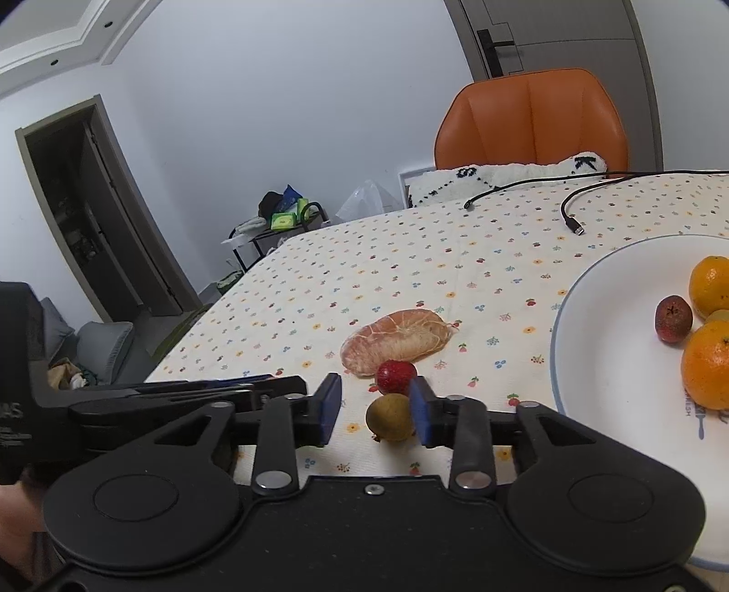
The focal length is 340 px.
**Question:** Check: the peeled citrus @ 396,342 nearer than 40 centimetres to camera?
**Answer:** Yes

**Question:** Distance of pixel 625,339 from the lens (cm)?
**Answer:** 15.3 centimetres

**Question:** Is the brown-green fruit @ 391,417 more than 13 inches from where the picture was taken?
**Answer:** No

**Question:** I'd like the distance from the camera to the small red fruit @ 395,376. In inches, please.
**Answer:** 7.3 inches

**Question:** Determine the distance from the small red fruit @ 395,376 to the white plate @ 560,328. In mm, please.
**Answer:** 92 millimetres

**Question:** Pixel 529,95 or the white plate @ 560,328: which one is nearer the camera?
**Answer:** The white plate @ 560,328

